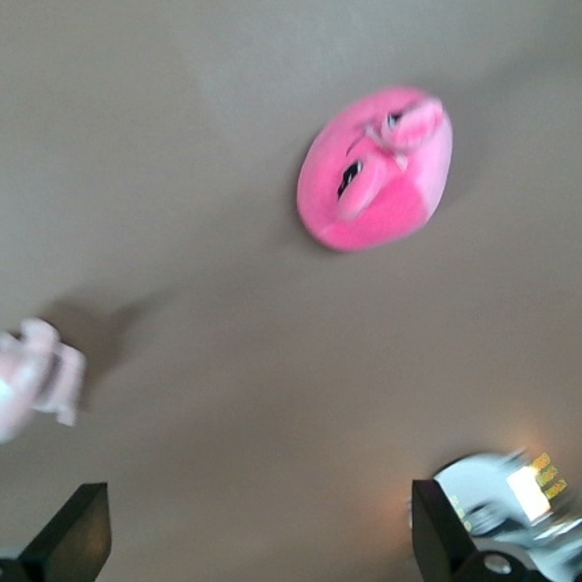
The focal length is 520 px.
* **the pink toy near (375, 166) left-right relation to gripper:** right
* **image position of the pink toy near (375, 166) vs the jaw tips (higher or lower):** higher
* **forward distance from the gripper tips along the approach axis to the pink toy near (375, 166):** 0.33 m
